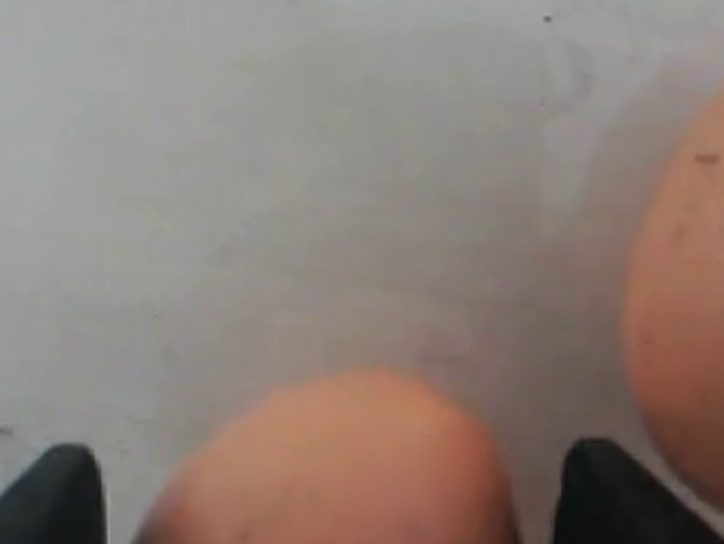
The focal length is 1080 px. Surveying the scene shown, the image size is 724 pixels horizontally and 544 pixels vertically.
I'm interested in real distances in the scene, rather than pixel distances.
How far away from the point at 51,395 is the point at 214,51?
5.2 centimetres

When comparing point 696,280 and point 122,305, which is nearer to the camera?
point 696,280

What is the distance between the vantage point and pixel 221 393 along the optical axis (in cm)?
14.6

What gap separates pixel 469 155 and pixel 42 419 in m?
0.068

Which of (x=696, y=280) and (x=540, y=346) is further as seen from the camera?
(x=540, y=346)

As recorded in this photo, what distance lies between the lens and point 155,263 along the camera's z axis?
144mm

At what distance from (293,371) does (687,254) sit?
5.9 cm

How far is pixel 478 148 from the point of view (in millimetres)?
137

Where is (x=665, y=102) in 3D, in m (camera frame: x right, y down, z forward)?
(0.037, -0.021, 0.135)

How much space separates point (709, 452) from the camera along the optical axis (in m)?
0.104

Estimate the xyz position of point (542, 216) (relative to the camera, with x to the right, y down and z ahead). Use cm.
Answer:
(2.3, -0.7, 13.8)

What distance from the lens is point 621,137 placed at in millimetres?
136

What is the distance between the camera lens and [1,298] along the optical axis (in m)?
0.147

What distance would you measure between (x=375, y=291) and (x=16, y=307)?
0.049m

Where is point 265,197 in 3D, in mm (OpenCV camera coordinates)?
(-13, -10, 141)

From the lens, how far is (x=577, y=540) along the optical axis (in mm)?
102

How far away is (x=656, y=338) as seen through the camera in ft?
0.349

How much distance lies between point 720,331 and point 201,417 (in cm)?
7.3

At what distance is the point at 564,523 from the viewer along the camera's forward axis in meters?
0.106

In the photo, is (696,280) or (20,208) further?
(20,208)

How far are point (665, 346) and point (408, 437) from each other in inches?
1.05
